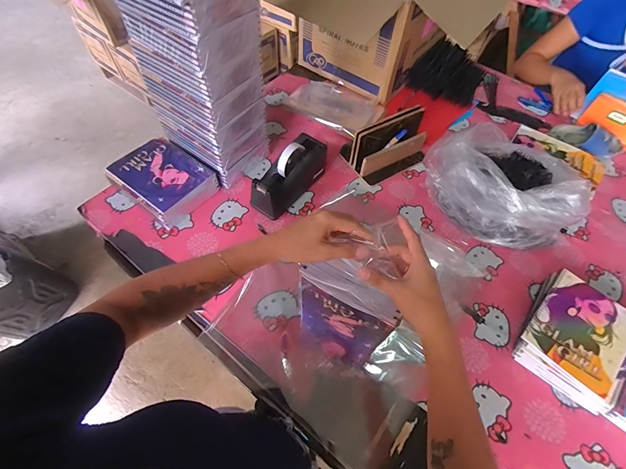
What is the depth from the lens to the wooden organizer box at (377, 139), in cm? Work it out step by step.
Edge pixels: (340, 155), (424, 111)
Physical size across the view ≈ 24.0 cm
Size in pixels = √((424 - 340)² + (155 - 111)²) = 95 px
Focal length ≈ 330 px
Distance from the camera = focal length · physical size / size in pixels = 330 · 24.0 / 95 = 83.4 cm
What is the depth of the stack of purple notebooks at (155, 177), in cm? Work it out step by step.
Edge pixels: (132, 151), (198, 206)
Physical size across the view ≈ 19.9 cm
Size in pixels = √((198 - 132)² + (206 - 151)²) = 86 px
Distance from the camera = focal length · physical size / size in pixels = 330 · 19.9 / 86 = 76.4 cm
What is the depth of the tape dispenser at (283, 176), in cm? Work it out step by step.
Edge pixels: (255, 209), (322, 143)
Physical size across the view ≈ 21.6 cm
Size in pixels = √((322 - 255)² + (209 - 143)²) = 94 px
Distance from the camera = focal length · physical size / size in pixels = 330 · 21.6 / 94 = 75.8 cm
